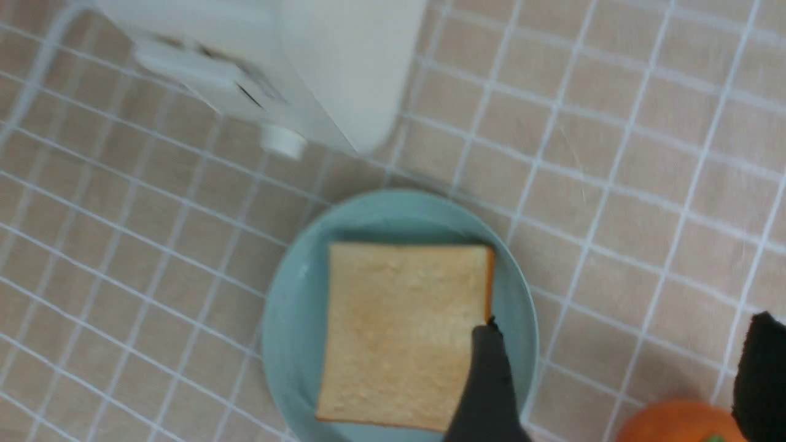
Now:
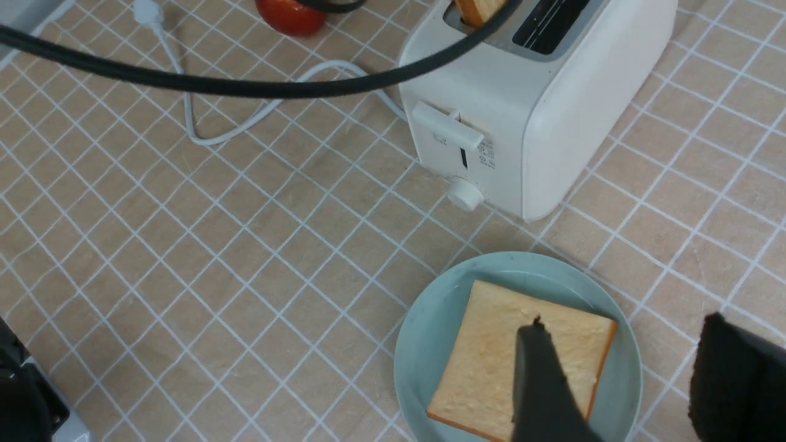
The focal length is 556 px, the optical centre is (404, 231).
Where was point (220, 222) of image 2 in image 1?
[27, 254]
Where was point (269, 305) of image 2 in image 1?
[113, 339]
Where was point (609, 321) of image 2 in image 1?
[484, 250]
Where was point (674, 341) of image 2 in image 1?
[561, 248]
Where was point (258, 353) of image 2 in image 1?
[119, 400]
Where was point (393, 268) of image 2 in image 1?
[238, 252]
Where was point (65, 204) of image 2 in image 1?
out of view
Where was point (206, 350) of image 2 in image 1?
[60, 411]
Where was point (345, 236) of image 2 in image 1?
[173, 229]
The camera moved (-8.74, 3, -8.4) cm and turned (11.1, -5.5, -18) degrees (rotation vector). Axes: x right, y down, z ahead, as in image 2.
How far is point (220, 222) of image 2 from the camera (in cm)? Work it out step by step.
In image 1: (27, 254)
Lens distortion: small
Corrected for the turn = (27, 254) rotated by (-11.1, 5.5, 18) degrees = (92, 253)
Shift in x = 92 - 220 = -128 px
Pixels from centre = 92 - 404 = -312 px
Depth = (focal length × move right - pixels from centre × move ahead) / shift = (556 × (-8.74) - (-312) × (-8.4)) / (-128) = (-4859.44 - 2620.8) / (-128) = -7480.24 / (-128) = 58.4 cm
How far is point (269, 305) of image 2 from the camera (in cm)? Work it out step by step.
In image 1: (113, 339)
Lens distortion: small
Corrected for the turn = (113, 339) rotated by (-11.1, 5.5, 18) degrees = (132, 358)
Shift in x = 132 - 269 = -137 px
Pixels from centre = 132 - 404 = -272 px
Depth = (focal length × move right - pixels from centre × move ahead) / shift = (556 × (-8.74) - (-272) × (-8.4)) / (-137) = (-4859.44 - 2284.8) / (-137) = -7144.24 / (-137) = 52.1 cm
